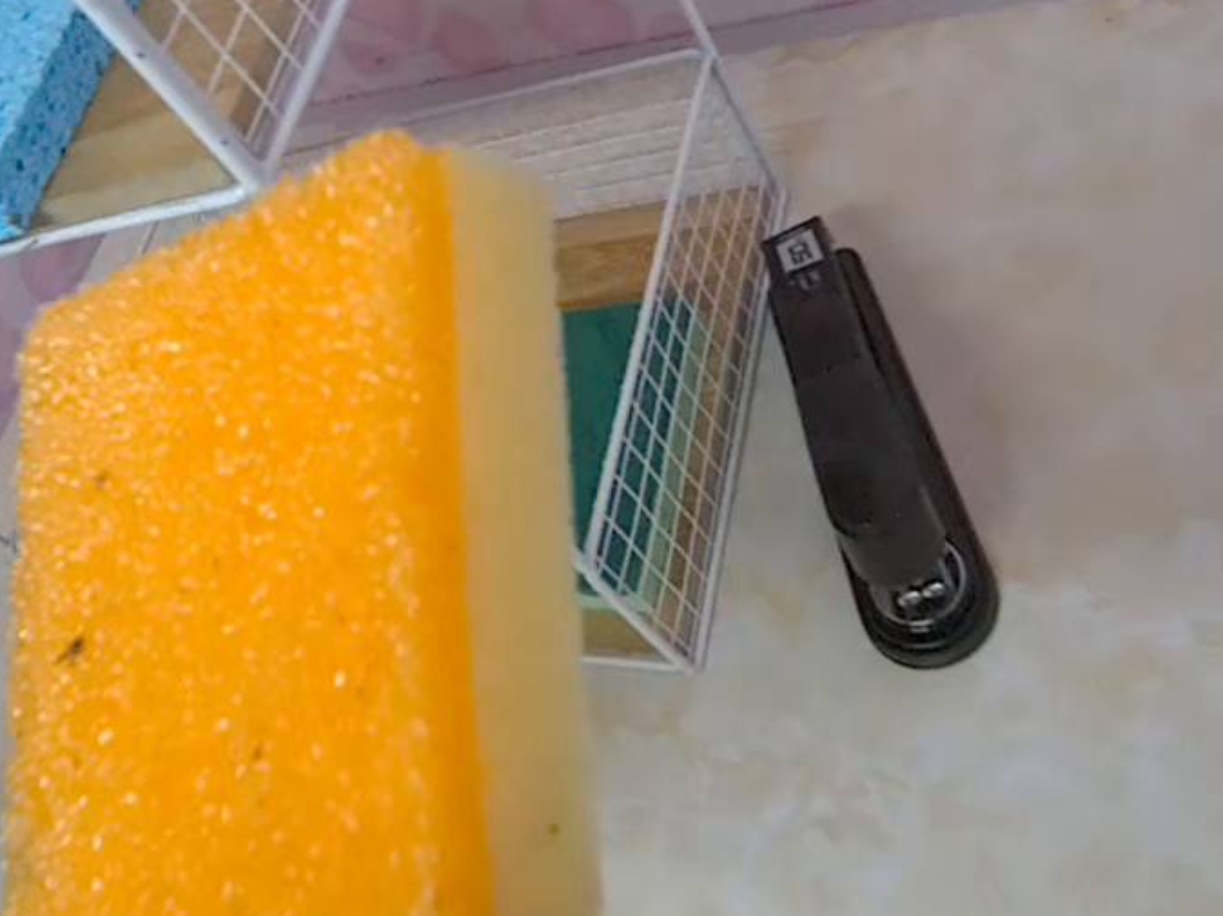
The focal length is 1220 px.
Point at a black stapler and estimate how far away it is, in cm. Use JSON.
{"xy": [880, 468], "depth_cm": 35.1}
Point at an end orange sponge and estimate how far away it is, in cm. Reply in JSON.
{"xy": [300, 838], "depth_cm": 10.5}
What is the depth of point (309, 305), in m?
0.114
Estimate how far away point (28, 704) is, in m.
0.137
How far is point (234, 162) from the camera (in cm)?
24.9
